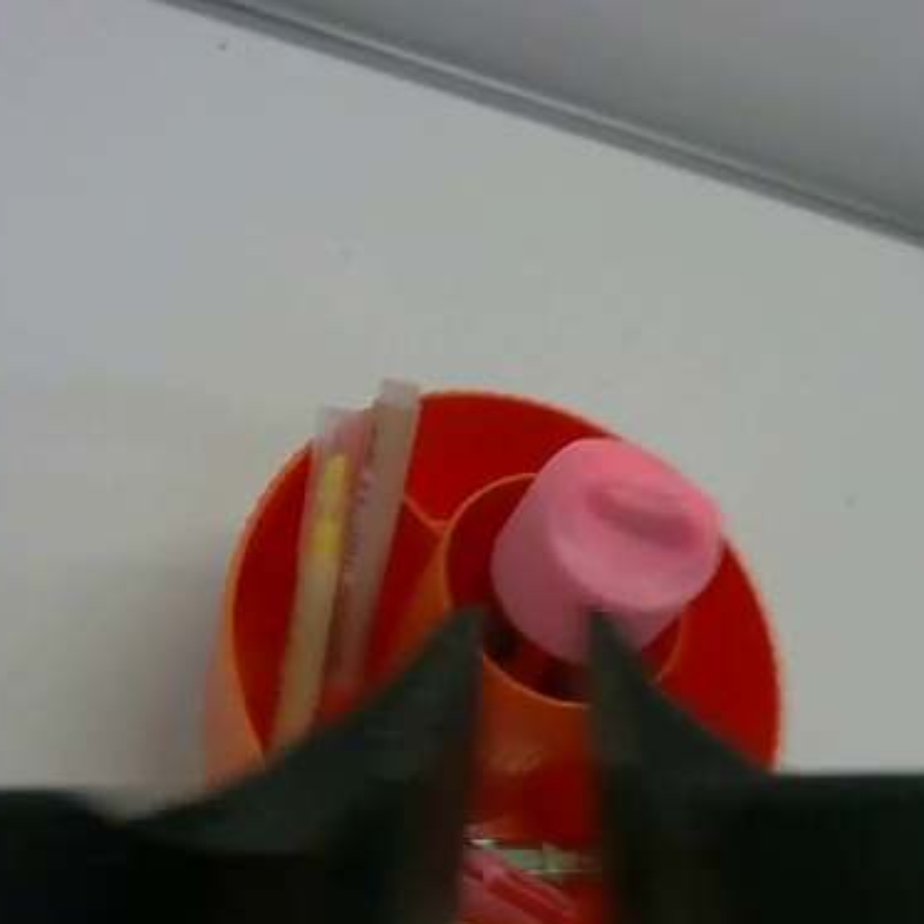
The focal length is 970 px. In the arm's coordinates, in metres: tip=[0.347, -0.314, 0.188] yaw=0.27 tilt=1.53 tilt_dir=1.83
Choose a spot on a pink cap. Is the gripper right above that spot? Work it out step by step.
Pink cap: pixel (615, 536)
Going straight down, the gripper lands at: (283, 919)
Offset right in the picture ≈ 0.028 m
Offset up in the picture ≈ 0.040 m
Picture right, in the arm's axes = (cos(yaw), sin(yaw)) = (cos(0.27), sin(0.27)) = (0.964, 0.267)
Picture up, in the arm's axes = (-sin(yaw), cos(yaw)) = (-0.267, 0.964)
Move = offset right × picture right + offset up × picture up = 0.028 × (0.964, 0.267) + 0.040 × (-0.267, 0.964) = (0.016, 0.046) m
Target = tip + move = (0.347, -0.314) + (0.016, 0.046) = (0.363, -0.268) m
Distance to move = √(0.016² + 0.046²) = 0.049 m
Lined up (within 0.02 m)? 0.049 ≥ 0.02, so no
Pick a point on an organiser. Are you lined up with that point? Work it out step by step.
Organiser: pixel (481, 444)
Going straight down, the gripper lands at: (283, 919)
Offset right in the picture ≈ 0.021 m
Offset up in the picture ≈ 0.117 m
Picture right, in the arm's axes = (cos(yaw), sin(yaw)) = (cos(0.27), sin(0.27)) = (0.964, 0.267)
Picture up, in the arm's axes = (-sin(yaw), cos(yaw)) = (-0.267, 0.964)
Move = offset right × picture right + offset up × picture up = 0.021 × (0.964, 0.267) + 0.117 × (-0.267, 0.964) = (-0.011, 0.118) m
Target = tip + move = (0.347, -0.314) + (-0.011, 0.118) = (0.336, -0.196) m
Distance to move = √((-0.011)² + 0.118²) = 0.119 m
Lined up (within 0.02 m)? 0.119 ≥ 0.02, so no
